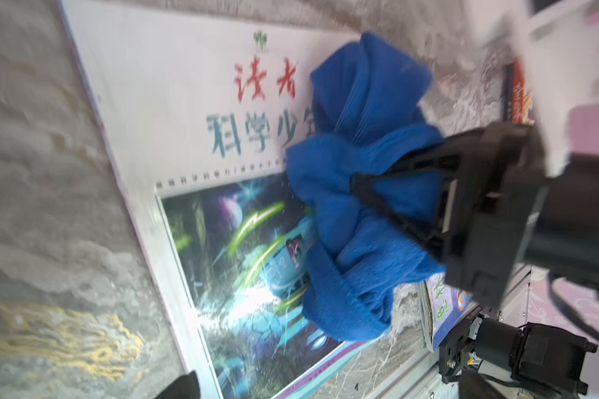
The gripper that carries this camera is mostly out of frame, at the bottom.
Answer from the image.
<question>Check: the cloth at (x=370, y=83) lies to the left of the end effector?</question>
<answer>no</answer>
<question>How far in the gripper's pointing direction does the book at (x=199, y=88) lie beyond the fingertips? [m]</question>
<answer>0.112 m</answer>
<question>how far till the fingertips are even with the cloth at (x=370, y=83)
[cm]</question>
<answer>13.0 cm</answer>
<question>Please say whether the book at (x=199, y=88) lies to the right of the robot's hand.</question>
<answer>no</answer>
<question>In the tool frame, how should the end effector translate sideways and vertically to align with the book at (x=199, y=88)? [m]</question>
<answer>left: 0.075 m, then up: 0.087 m</answer>
